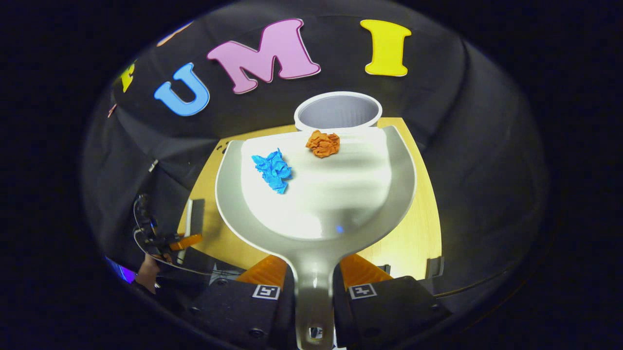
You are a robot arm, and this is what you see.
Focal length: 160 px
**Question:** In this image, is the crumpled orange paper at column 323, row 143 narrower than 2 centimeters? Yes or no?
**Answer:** no

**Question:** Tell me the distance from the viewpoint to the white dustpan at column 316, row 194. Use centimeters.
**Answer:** 15.0 centimeters or so.

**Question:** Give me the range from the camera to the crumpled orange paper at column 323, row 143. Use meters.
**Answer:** Depth: 0.155 meters.

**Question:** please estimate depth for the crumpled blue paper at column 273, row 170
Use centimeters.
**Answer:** Roughly 15.4 centimeters.

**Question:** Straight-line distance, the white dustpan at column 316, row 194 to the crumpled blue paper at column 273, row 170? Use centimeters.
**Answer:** Around 5.1 centimeters.

